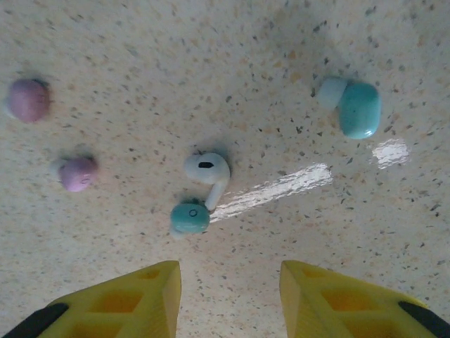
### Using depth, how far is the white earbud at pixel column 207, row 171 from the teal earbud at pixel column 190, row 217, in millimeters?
31 millimeters.

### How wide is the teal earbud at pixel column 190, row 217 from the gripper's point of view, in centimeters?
2.0 centimeters.

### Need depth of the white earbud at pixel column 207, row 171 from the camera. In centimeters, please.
12.6 centimeters.

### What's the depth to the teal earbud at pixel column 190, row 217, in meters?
0.143 meters.

